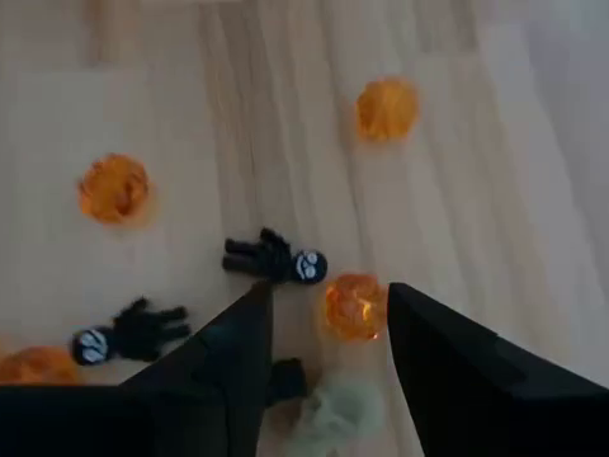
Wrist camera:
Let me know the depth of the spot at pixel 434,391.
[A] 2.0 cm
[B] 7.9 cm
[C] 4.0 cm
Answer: [B] 7.9 cm
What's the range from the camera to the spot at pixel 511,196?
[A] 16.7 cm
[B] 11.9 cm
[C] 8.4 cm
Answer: [A] 16.7 cm
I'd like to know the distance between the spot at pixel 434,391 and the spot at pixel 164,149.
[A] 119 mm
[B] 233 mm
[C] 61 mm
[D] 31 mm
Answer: [A] 119 mm
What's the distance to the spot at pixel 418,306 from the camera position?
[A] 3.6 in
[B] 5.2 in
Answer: [A] 3.6 in
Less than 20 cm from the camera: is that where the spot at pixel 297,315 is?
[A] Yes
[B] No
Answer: [A] Yes
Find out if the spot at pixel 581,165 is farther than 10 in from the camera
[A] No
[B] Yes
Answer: [A] No
